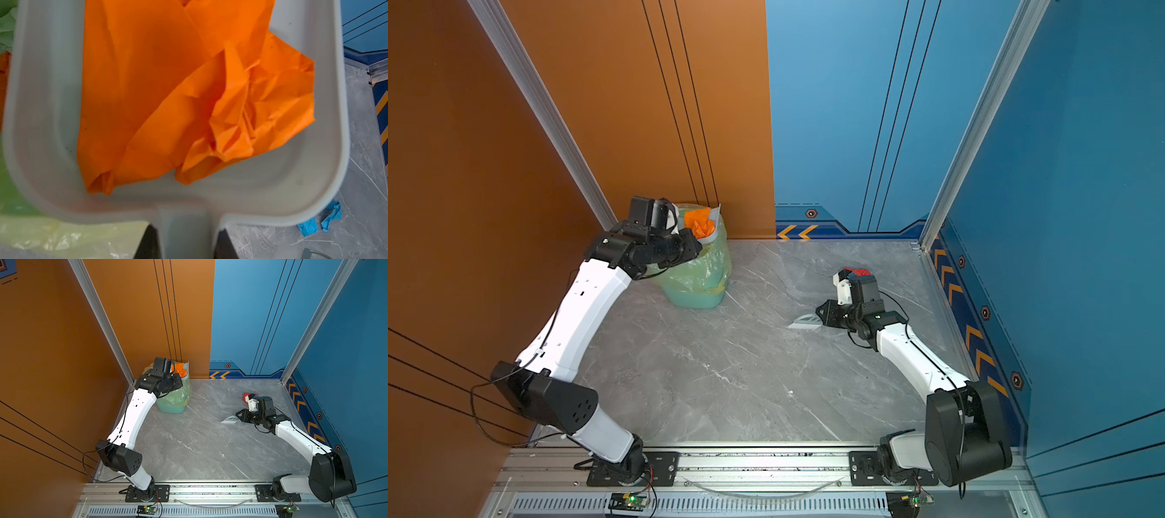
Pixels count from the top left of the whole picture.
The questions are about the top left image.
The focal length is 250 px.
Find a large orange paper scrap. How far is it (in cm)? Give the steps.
Location: (165, 50)
Edge pixels: (83, 40), (299, 51)
Span in the image = √((299 − 83)² + (51 − 40)²) = 216 px
Real span ≈ 8.7 cm
Distance = focal length × real span ÷ span in the image = 250 × 8.7 ÷ 216 = 10.1 cm
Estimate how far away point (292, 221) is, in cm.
8.3
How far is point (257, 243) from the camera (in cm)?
44.8
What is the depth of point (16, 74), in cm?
8.9
